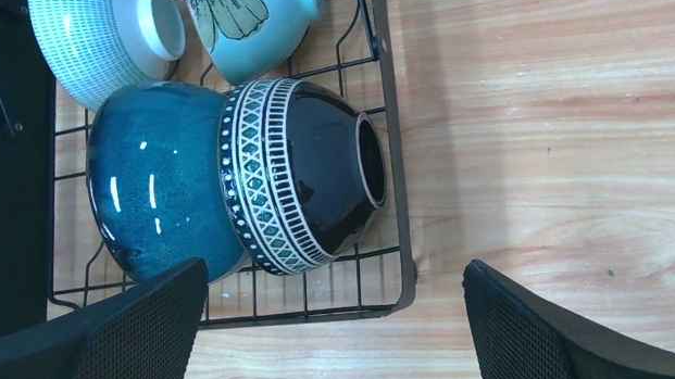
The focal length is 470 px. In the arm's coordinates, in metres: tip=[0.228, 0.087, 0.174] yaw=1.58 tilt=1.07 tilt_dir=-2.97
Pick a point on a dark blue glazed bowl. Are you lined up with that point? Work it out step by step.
Dark blue glazed bowl: pixel (153, 153)
Going straight down, the gripper lands at: (397, 278)
Offset right in the image ~ -0.099 m
Offset up in the image ~ 0.056 m
Image right, in the arm's axes = (cos(yaw), sin(yaw)) = (cos(1.58), sin(1.58)) = (-0.009, 1.000)
Image up, in the arm's axes = (-sin(yaw), cos(yaw)) = (-1.000, -0.009)
Move = offset right * image right + offset up * image up = -0.099 * (-0.009, 1.000) + 0.056 * (-1.000, -0.009) = (-0.055, -0.100) m
Target = tip + move = (0.228, 0.087) + (-0.055, -0.100) = (0.173, -0.013) m
Length of the move = sqrt((-0.055)**2 + (-0.100)**2) = 0.114 m
Lined up (within 0.02 m)? 0.114 >= 0.02, so no
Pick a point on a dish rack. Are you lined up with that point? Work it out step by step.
Dish rack: pixel (47, 260)
Going straight down, the gripper lands at: (397, 278)
Offset right in the image ~ -0.278 m
Offset up in the image ~ 0.017 m
Image right, in the arm's axes = (cos(yaw), sin(yaw)) = (cos(1.58), sin(1.58)) = (-0.009, 1.000)
Image up, in the arm's axes = (-sin(yaw), cos(yaw)) = (-1.000, -0.009)
Move = offset right * image right + offset up * image up = -0.278 * (-0.009, 1.000) + 0.017 * (-1.000, -0.009) = (-0.014, -0.278) m
Target = tip + move = (0.228, 0.087) + (-0.014, -0.278) = (0.214, -0.191) m
Length of the move = sqrt((-0.014)**2 + (-0.278)**2) = 0.278 m
Lined up (within 0.02 m)? 0.278 >= 0.02, so no
